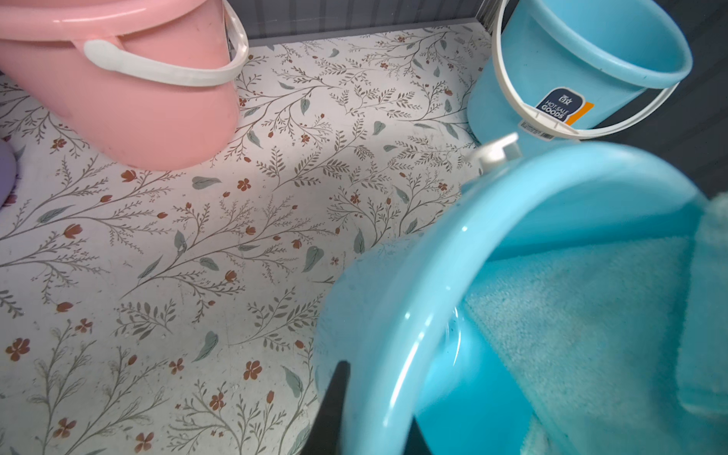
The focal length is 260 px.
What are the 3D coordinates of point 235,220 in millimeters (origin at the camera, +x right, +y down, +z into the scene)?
(-152, -8, 306)

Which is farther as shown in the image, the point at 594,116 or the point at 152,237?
the point at 594,116

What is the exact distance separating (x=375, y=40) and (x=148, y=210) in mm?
462

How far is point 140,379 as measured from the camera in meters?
0.23

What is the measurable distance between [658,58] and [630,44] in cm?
4.9

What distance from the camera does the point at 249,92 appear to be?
1.267ft

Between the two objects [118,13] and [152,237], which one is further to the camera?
[152,237]

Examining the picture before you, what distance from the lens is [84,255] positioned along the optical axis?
0.26m

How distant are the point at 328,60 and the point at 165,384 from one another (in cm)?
47.4

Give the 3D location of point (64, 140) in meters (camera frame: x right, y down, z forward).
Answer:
(-0.352, -0.095, 0.301)

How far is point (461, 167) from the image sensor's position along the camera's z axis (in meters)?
0.41

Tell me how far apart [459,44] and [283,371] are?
641 mm

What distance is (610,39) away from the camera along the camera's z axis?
36.8 centimetres

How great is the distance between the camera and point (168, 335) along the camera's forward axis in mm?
249

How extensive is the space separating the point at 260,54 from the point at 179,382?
44.0 centimetres

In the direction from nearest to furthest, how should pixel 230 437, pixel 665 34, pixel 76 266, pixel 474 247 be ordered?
pixel 474 247, pixel 230 437, pixel 76 266, pixel 665 34

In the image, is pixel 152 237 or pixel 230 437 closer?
pixel 230 437

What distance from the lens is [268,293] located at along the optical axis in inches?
11.08

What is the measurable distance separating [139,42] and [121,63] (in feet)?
0.07

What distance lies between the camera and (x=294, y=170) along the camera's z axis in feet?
1.15

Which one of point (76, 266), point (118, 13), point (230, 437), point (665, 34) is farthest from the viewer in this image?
point (665, 34)

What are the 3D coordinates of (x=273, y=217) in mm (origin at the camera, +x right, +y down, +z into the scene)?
(-111, -11, 317)

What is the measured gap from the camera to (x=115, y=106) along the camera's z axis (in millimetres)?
210
